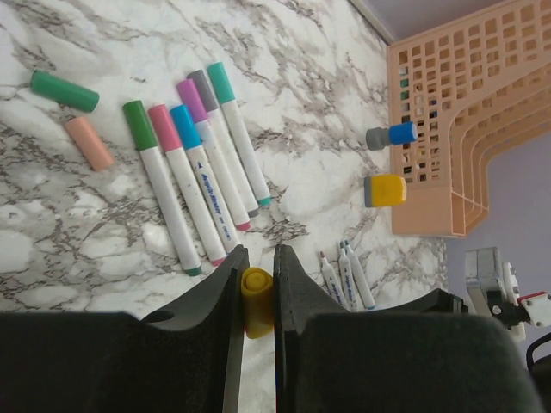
What width must the gripper clear to close on the tan cap at (79, 128)? Reply in plain English.
About 0.5 in across.
So how far away from us is the green cap at (217, 72) in this picture? Reply in plain English.
10.3 in, roughly.
Need depth of the yellow block at (256, 283) from the camera. Reply in plain English.
Roughly 4.5 in from the viewpoint.
Tell me the distance from the viewpoint to the pen cap at (181, 115). Reply in plain English.
9.2 in from the camera.
